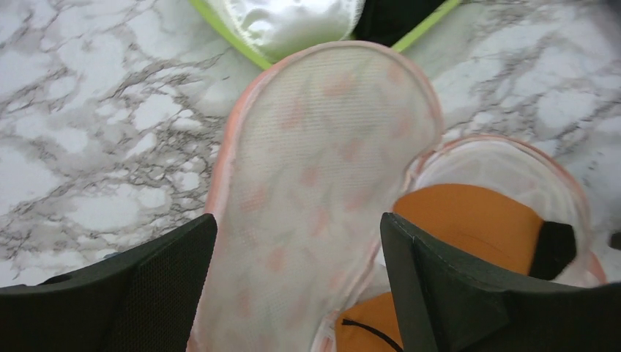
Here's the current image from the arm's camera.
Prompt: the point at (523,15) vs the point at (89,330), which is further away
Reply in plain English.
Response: Probably the point at (523,15).

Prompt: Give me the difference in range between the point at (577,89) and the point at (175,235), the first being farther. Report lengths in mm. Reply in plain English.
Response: Roughly 241 mm farther from the camera.

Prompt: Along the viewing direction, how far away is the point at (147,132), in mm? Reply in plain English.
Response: About 365 mm.

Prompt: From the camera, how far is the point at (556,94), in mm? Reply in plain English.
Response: It's 353 mm away.

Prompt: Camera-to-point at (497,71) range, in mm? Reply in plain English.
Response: Its depth is about 362 mm.

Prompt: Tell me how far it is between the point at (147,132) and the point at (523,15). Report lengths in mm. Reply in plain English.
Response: approx 465 mm

